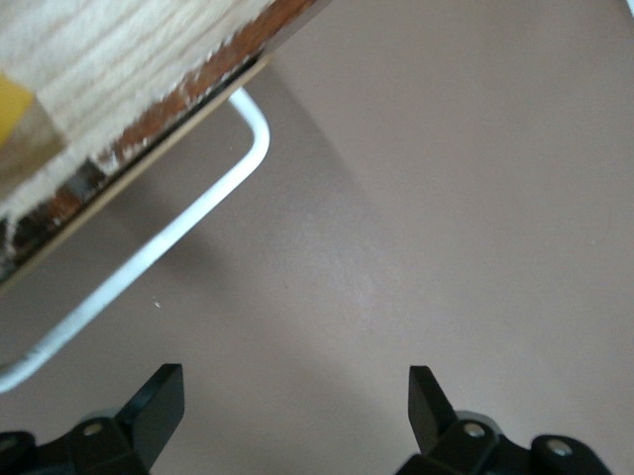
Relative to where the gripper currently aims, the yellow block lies 0.118 metres left and 0.122 metres up.
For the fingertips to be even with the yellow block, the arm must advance 0.007 metres.
